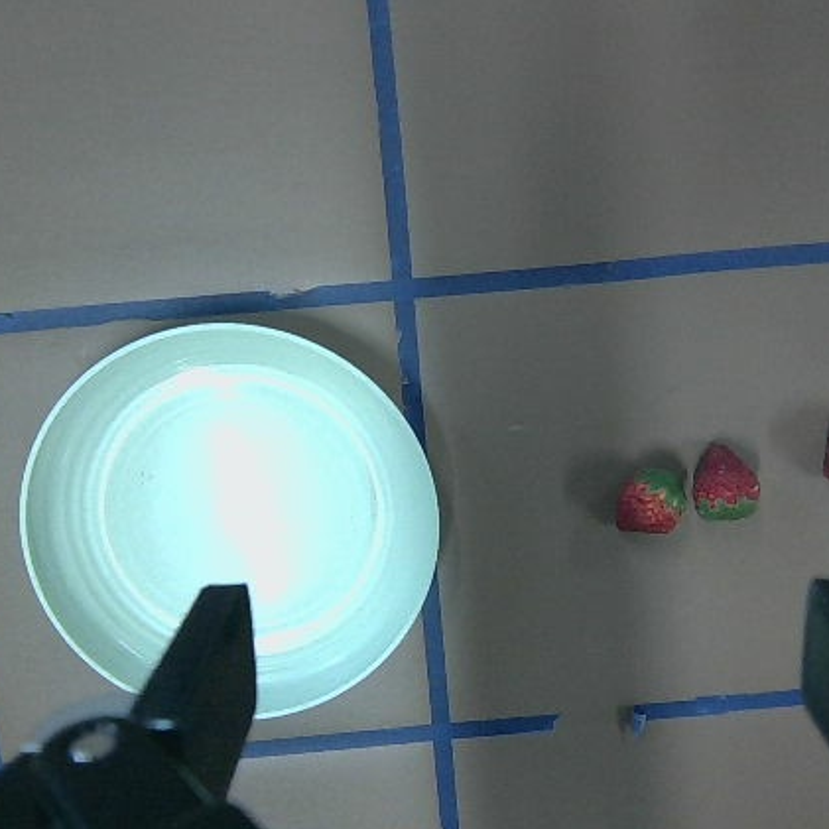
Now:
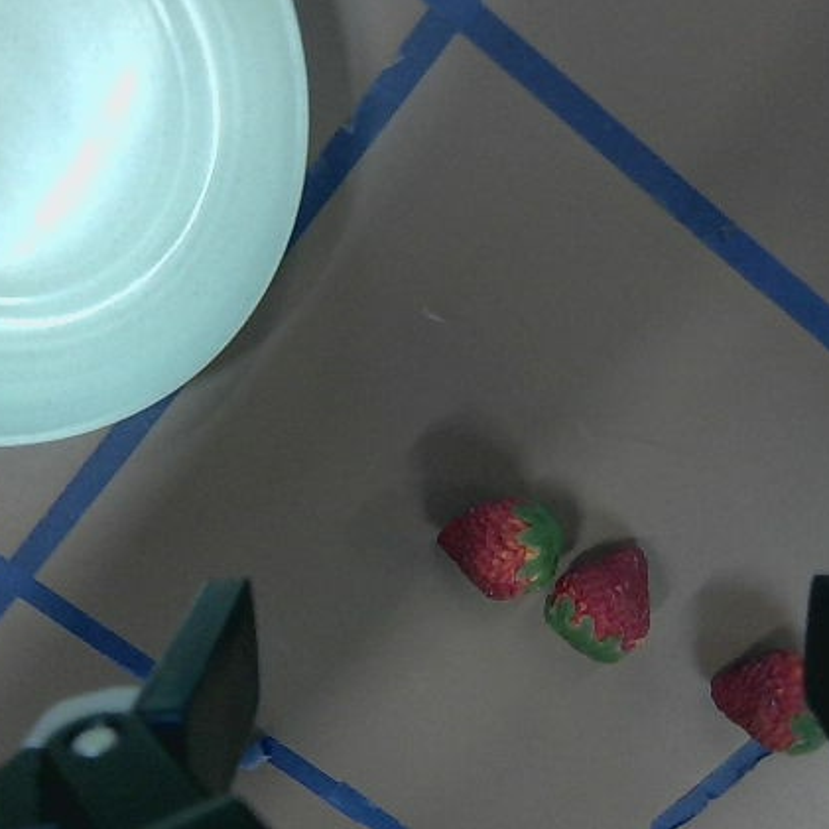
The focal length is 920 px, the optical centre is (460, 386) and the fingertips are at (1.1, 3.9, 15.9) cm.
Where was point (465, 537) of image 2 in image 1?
[627, 514]
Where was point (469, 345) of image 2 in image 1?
[545, 425]
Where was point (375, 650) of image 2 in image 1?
[642, 612]
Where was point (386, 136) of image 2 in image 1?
[424, 370]
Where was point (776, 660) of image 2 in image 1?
out of view
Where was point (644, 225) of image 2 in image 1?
[571, 300]
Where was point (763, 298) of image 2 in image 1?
[656, 279]
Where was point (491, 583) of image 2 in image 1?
[658, 525]
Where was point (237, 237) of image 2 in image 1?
[400, 472]
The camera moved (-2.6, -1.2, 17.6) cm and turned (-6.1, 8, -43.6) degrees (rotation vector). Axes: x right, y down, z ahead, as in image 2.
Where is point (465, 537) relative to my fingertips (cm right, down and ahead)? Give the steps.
Same point in image 1: (627, 514)
Lens distortion: small
With the camera's turn undone = (627, 514) rotated by (6.1, -8, 43.6) degrees = (411, 455)
Disparity in y = 455 - 537 = -82 px
Pixels from centre = 455 - 386 = 69 px
Depth = (focal length · move down - pixels from centre · move ahead) / disparity = (920 · (-1.2) - 69 · 17.6) / (-82) = (-1104 - 1214.4) / (-82) = -2318.4 / (-82) = 28.3 cm
Right of the camera = (x - centre x) · depth / focal length = (465 - 460) · 28.3 / 920 = 0.2 cm
Down from the camera = (y - centre y) · depth / focal length = (537 - 386) · 28.3 / 920 = 4.6 cm
From the fingertips = (right, down, depth) - fingertips = (0.2, 4.6, 28.3) - (1.1, 3.9, 15.9) = (-0.9, 0.7, 12.4) cm
Between the fingers? no
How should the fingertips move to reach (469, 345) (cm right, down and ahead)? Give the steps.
Same point in image 1: (545, 425)
Lens distortion: small
With the camera's turn undone = (545, 425) rotated by (6.1, -8, 43.6) degrees = (414, 337)
Disparity in x = 414 - 469 = -55 px
Pixels from centre = 414 - 460 = -46 px
Depth = (focal length · move right - pixels from centre · move ahead) / disparity = (920 · (-2.6) - (-46) · 17.6) / (-55) = (-2392 - (-809.6)) / (-55) = -1582.4 / (-55) = 28.8 cm
Right of the camera = (x - centre x) · depth / focal length = (469 - 460) · 28.8 / 920 = 0.3 cm
Down from the camera = (y - centre y) · depth / focal length = (345 - 386) · 28.8 / 920 = -1.3 cm
From the fingertips = (right, down, depth) - fingertips = (0.3, -1.3, 28.8) - (1.1, 3.9, 15.9) = (-0.8, -5.2, 12.9) cm
Between the fingers? no
